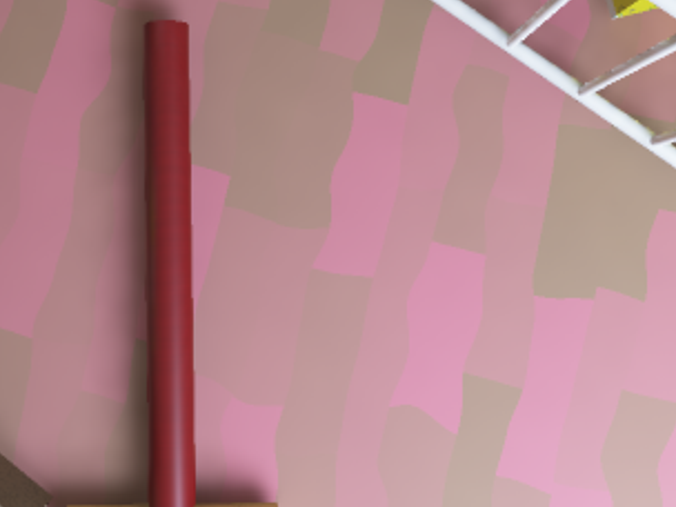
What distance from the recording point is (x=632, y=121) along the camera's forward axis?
610mm

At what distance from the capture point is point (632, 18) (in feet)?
2.035

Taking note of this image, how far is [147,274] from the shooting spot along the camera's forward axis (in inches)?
22.92

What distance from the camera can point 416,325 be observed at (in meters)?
0.611
